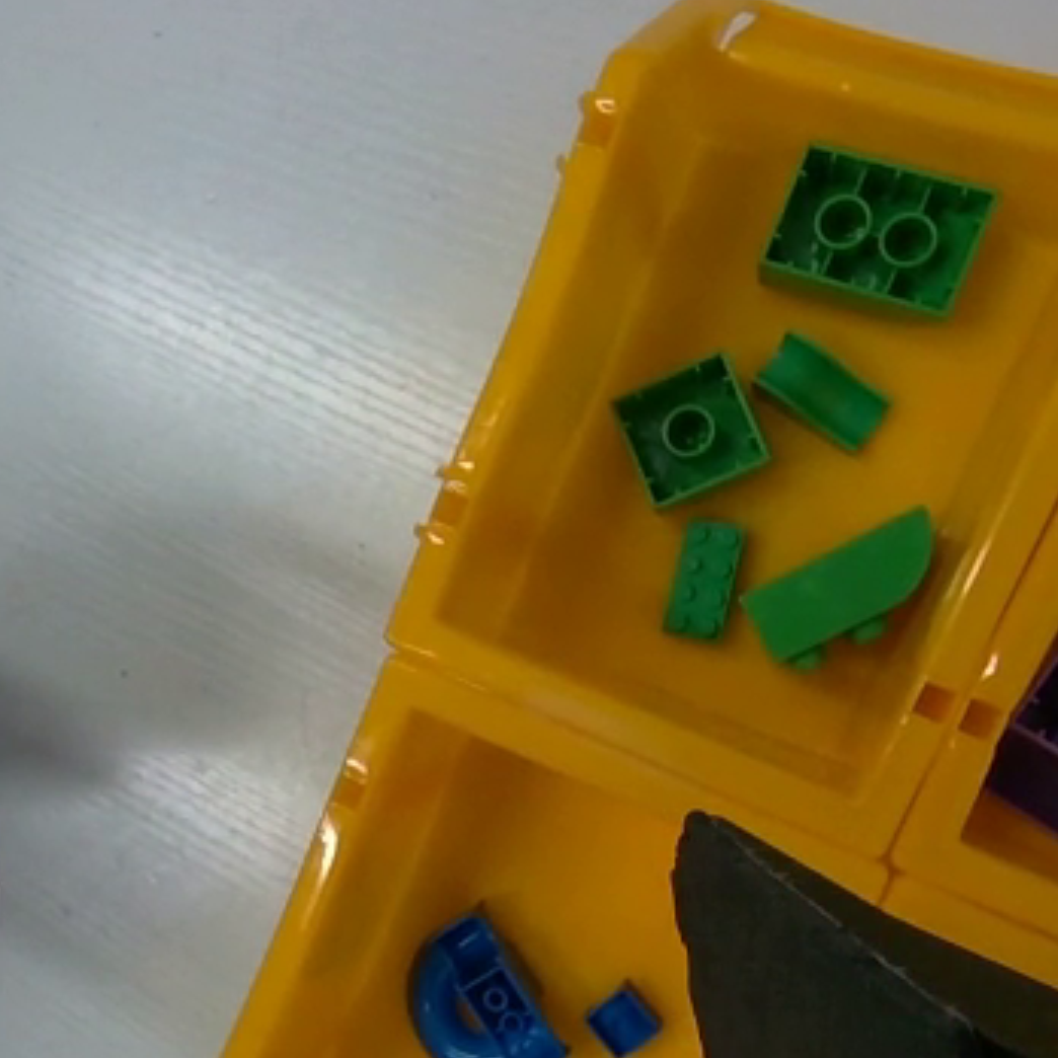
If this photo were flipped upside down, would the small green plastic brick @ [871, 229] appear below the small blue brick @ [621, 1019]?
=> yes
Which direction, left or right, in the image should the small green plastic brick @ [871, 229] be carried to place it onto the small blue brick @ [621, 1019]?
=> left
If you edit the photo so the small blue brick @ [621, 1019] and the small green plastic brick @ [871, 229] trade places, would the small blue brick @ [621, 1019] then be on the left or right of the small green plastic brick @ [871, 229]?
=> right
